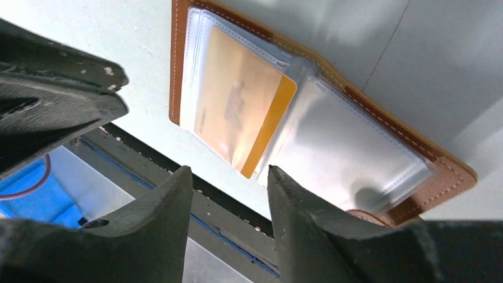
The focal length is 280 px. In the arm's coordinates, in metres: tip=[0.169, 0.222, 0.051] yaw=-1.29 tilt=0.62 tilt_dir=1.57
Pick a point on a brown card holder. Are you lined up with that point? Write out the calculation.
Brown card holder: at (452, 179)
Where the gripper would land if lowered vertically: (257, 140)
Gap right in the image ≈ 0.086 m
Gap up in the image ≈ 0.035 m (as if seen from straight overhead; perspective puts the point's pixel below the landing spot)
Image right, in the arm's axes = (cos(yaw), sin(yaw)) = (cos(-1.29), sin(-1.29)) = (0.277, -0.961)
Image up, in the arm's axes = (-sin(yaw), cos(yaw)) = (0.961, 0.277)
Move = gap right × image right + gap up × image up = 0.086 × (0.277, -0.961) + 0.035 × (0.961, 0.277) = (0.057, -0.073) m
New position = tip + move = (0.169, 0.222) + (0.057, -0.073) = (0.226, 0.149) m
Distance to move = √(0.057² + (-0.073)²) = 0.093 m
Lined up (within 0.02 m)? 0.093 ≥ 0.02, so no
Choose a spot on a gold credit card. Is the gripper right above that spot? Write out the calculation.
Gold credit card: at (246, 90)
Where the gripper would land if lowered vertically: (257, 140)
Gap right in the image ≈ -0.010 m
Gap up in the image ≈ 0.032 m
Image right, in the arm's axes = (cos(yaw), sin(yaw)) = (cos(-1.29), sin(-1.29)) = (0.277, -0.961)
Image up, in the arm's axes = (-sin(yaw), cos(yaw)) = (0.961, 0.277)
Move = gap right × image right + gap up × image up = -0.010 × (0.277, -0.961) + 0.032 × (0.961, 0.277) = (0.028, 0.018) m
New position = tip + move = (0.169, 0.222) + (0.028, 0.018) = (0.197, 0.240) m
Distance to move = √(0.028² + 0.018²) = 0.033 m
Lined up (within 0.02 m)? 0.033 ≥ 0.02, so no
